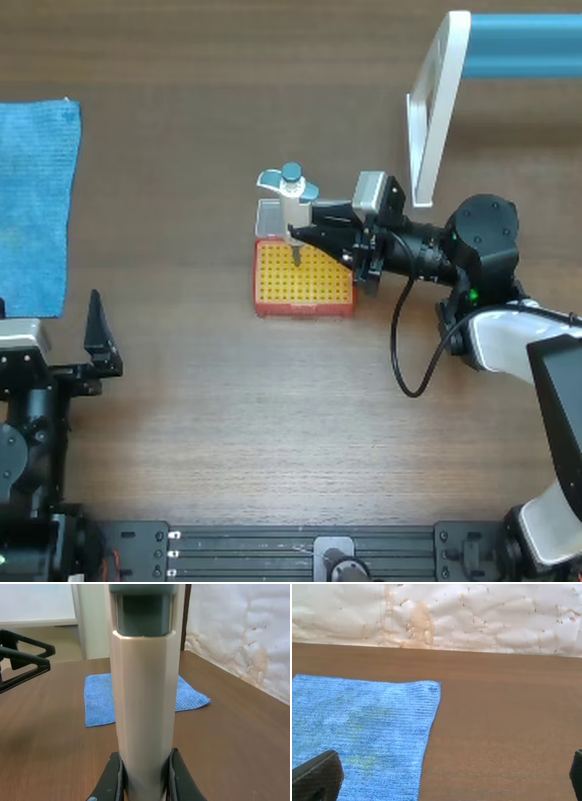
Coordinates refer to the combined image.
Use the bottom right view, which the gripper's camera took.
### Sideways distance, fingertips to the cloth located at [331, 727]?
Probably 18.9 cm to the left.

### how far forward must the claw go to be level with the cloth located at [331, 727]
19.7 cm or so.

